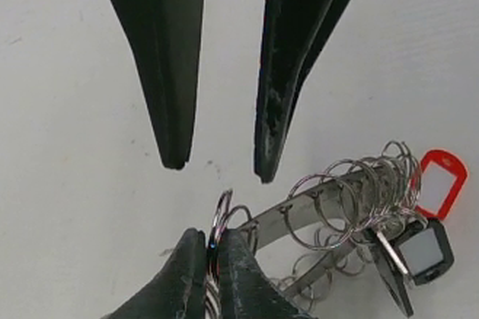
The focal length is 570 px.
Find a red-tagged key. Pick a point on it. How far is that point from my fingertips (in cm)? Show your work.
Where the fingertips would meet: at (217, 242), depth ≈ 14.9 cm
Red-tagged key: at (444, 174), depth ≈ 27.5 cm
Ahead = object depth - fingertip depth = 27.5 - 14.9 = 12.6 cm
Right of the fingertips ≈ 11.0 cm
Down from the fingertips ≈ -1.8 cm
Straight-line distance = sqrt(ahead^2 + right^2 + down^2) = sqrt(12.6^2 + 11.0^2 + (-1.8)^2) = 16.8 cm
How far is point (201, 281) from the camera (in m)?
0.11
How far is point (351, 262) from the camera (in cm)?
27.7
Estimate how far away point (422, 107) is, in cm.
29.7
